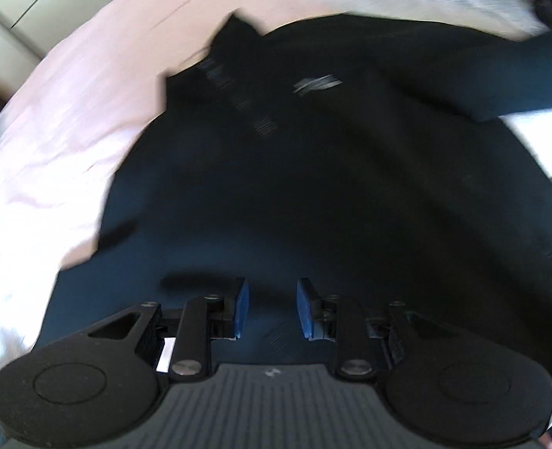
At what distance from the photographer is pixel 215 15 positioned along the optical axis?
457mm

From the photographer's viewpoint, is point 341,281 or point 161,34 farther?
point 161,34

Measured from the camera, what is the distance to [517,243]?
0.209 metres

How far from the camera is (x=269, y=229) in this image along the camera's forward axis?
0.273m

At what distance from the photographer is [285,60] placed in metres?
0.345

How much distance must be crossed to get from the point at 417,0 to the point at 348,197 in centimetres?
43.6

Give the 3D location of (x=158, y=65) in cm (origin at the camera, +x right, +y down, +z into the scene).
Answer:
(-21.9, -29.4, 44.9)

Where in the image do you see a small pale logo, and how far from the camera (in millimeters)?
(316, 82), 317 millimeters

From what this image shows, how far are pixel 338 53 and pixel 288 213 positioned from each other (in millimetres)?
227

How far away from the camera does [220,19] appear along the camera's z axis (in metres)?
0.448

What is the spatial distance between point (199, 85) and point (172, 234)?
0.208 meters

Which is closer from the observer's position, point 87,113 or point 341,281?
point 341,281

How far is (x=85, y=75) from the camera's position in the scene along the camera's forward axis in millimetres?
518

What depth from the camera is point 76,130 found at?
0.448 meters

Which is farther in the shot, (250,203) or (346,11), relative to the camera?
(346,11)

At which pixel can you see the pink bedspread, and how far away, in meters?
[64,129], 0.460 meters

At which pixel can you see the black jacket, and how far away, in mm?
(316,183), 275 mm

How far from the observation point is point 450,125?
0.263 metres

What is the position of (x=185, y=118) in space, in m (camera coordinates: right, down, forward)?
(-0.118, -0.137, 0.348)

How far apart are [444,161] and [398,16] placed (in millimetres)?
307
